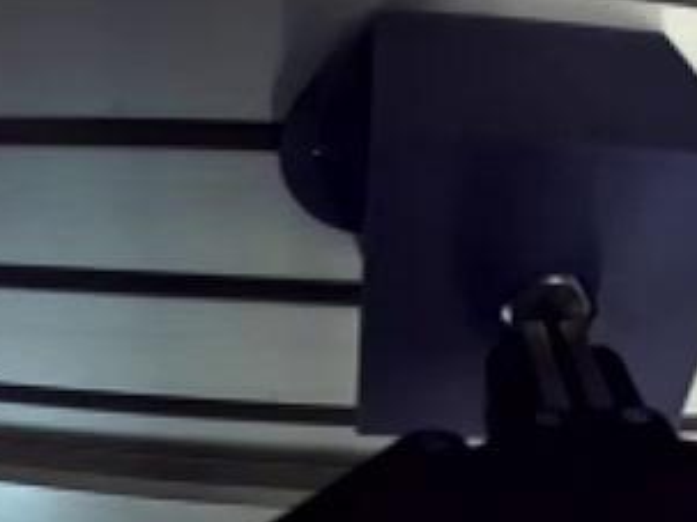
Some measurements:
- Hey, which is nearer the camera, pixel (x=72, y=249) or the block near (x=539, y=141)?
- the block near (x=539, y=141)
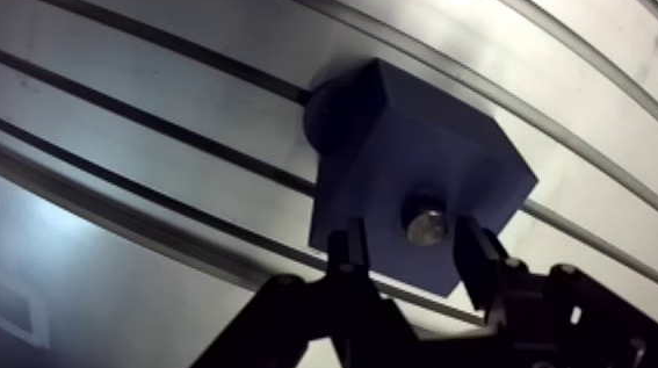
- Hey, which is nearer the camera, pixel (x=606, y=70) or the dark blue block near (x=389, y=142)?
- the dark blue block near (x=389, y=142)
